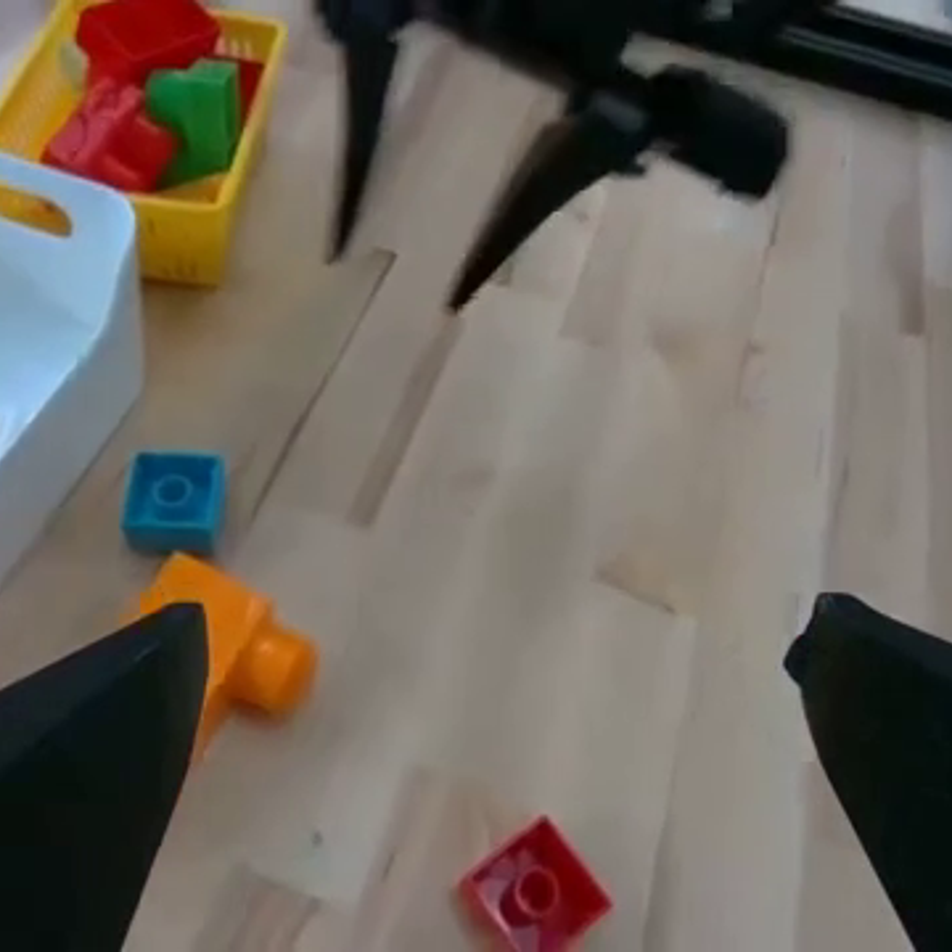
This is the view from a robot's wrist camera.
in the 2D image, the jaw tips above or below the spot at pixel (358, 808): above
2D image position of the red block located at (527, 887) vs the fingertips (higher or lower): lower
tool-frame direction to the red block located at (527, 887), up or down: down
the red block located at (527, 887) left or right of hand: right
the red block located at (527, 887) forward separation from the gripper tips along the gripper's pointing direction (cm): 10
